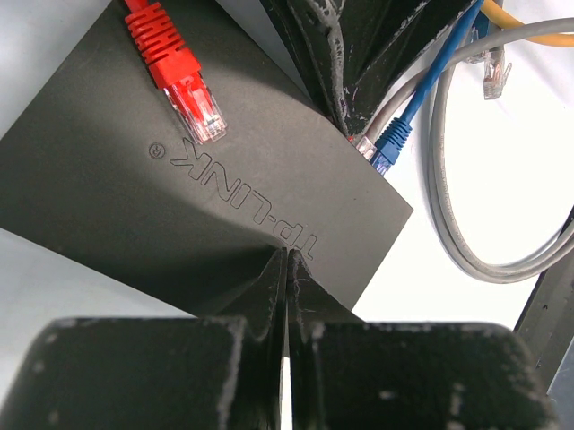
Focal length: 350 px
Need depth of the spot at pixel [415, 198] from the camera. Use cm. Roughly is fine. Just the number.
22
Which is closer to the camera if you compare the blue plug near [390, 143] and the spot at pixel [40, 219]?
spot at pixel [40, 219]
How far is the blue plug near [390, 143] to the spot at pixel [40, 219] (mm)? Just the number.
147
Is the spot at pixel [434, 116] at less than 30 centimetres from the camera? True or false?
true
